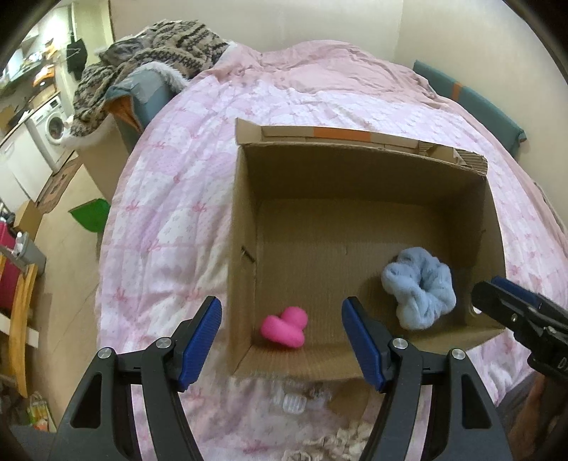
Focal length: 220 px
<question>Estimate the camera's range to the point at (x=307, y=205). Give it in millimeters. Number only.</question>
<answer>268</answer>
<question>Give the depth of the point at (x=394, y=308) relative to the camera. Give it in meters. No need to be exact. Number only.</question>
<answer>0.23</answer>
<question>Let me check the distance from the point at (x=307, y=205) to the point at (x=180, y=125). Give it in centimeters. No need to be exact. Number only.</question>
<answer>32</answer>
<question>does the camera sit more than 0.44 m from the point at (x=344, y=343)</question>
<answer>no</answer>
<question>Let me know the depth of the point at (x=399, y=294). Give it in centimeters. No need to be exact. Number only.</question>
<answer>20</answer>
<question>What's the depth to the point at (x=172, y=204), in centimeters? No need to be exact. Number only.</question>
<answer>30</answer>
